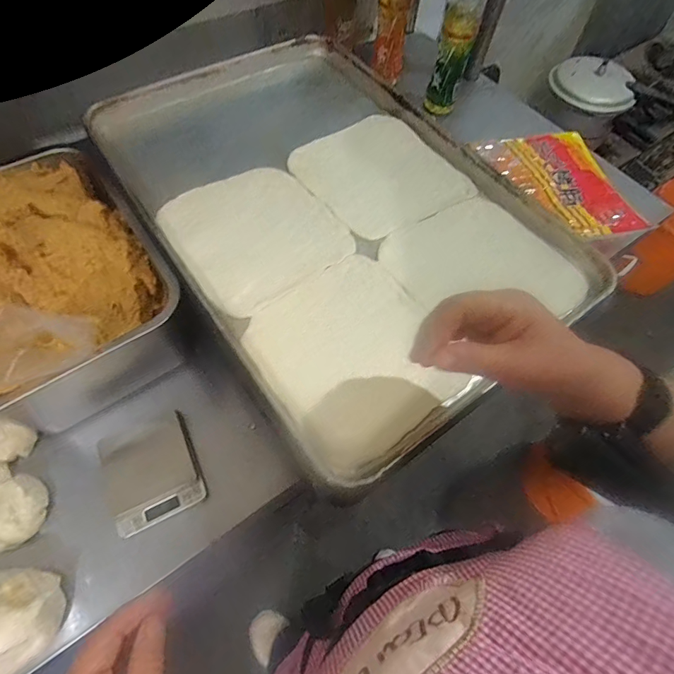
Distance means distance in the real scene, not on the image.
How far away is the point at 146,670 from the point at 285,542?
1026 millimetres

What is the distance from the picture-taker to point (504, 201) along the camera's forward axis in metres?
0.520

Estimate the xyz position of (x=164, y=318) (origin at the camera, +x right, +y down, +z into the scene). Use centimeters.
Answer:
(-19.7, -2.1, 45.9)

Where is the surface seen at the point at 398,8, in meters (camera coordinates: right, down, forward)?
(0.118, -0.628, 0.766)

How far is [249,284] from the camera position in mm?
447

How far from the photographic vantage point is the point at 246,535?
1172mm

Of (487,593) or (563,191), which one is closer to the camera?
(487,593)

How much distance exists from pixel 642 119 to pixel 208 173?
1602 mm

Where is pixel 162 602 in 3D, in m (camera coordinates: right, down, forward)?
(-0.132, 0.200, 0.302)

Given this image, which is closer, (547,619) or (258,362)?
(547,619)

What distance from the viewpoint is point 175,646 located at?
39.55 inches

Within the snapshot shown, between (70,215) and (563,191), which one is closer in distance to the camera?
(70,215)

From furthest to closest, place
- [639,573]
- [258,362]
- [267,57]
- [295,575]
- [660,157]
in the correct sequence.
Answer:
1. [660,157]
2. [295,575]
3. [267,57]
4. [258,362]
5. [639,573]

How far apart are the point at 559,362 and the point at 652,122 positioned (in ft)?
5.438

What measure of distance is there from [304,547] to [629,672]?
1186 millimetres

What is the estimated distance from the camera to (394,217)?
1.660 ft

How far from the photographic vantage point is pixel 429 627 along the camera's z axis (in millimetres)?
224

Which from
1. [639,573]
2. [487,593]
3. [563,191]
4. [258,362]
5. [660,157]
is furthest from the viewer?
[660,157]

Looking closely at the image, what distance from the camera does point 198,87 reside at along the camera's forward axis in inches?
23.20

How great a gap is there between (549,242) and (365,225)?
0.759ft

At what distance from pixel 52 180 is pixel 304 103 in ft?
1.201

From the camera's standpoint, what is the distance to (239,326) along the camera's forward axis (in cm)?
41.8

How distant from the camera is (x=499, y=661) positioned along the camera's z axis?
0.186m
